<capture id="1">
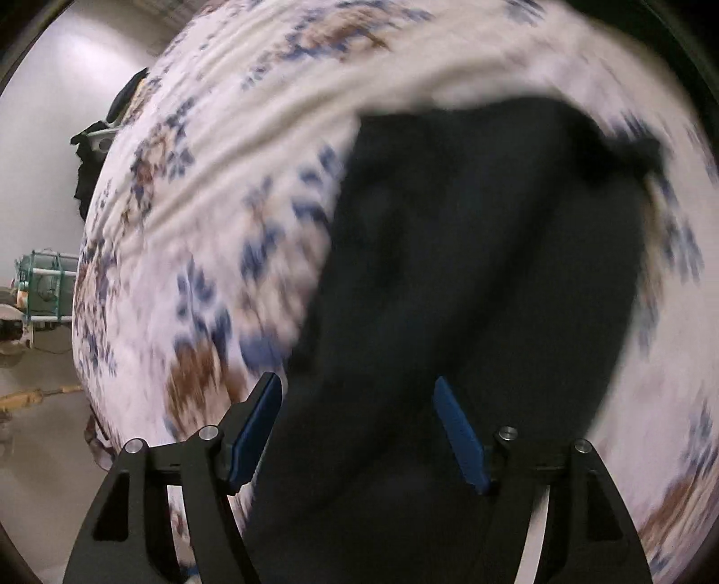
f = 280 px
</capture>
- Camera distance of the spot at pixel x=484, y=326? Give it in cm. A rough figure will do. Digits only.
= 16
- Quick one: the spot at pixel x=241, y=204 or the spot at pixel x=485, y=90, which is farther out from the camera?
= spot at pixel x=241, y=204
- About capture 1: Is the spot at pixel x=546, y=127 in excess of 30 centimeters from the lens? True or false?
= False.
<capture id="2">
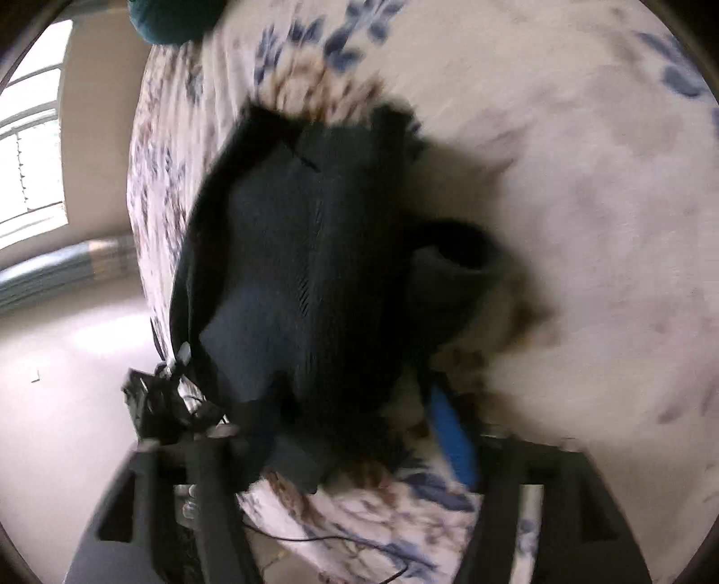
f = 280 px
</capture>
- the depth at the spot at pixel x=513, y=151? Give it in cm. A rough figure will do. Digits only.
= 10
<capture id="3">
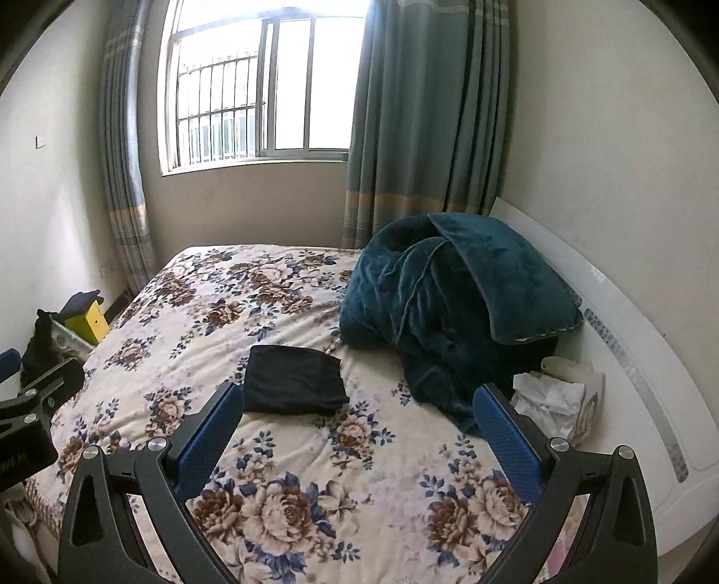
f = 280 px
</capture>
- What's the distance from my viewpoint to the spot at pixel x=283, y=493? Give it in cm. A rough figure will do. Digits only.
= 52
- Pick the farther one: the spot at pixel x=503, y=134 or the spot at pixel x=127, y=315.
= spot at pixel x=503, y=134
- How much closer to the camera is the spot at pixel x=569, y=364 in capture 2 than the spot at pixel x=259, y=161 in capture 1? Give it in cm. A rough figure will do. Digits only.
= 12
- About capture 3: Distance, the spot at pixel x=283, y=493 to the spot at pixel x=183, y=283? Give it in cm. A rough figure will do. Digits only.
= 107
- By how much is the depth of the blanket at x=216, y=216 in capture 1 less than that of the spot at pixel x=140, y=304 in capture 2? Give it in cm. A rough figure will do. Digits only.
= 125
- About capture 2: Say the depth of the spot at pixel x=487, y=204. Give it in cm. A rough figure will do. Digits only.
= 11
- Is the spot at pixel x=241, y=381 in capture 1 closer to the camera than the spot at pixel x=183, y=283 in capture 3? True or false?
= True.
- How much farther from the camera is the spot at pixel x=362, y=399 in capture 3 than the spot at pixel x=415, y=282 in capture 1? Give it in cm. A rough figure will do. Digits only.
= 60
